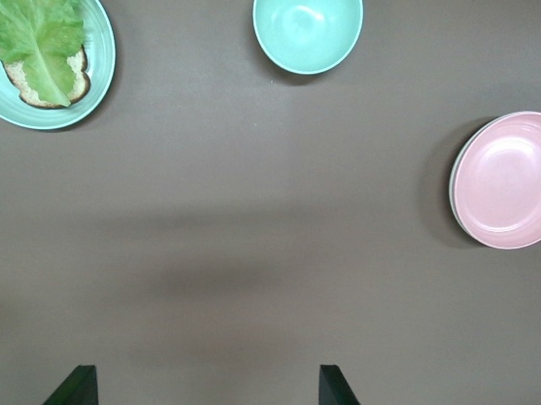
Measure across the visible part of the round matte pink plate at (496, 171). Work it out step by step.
True size: about 18.7 cm
Edges: (495, 120), (495, 247)
Apparent size = 247 - 120 = 127 px
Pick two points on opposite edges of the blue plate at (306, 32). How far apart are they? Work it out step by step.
True size: about 12.4 cm
Edges: (256, 34), (358, 34)
Apparent size = 358 - 256 = 102 px
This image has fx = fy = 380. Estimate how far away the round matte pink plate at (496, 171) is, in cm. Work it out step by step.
Depth = focal length * true size / apparent size = 380 * 18.7 / 127 = 56.0 cm
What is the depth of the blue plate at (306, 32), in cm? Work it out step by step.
Depth = focal length * true size / apparent size = 380 * 12.4 / 102 = 46.2 cm
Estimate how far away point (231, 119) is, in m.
0.524
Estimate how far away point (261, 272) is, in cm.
57.9
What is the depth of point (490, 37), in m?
0.515
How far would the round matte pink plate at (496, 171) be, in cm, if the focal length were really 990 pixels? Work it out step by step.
Depth = focal length * true size / apparent size = 990 * 18.7 / 127 = 145.8 cm
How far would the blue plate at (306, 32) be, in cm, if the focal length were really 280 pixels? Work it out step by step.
Depth = focal length * true size / apparent size = 280 * 12.4 / 102 = 34.0 cm
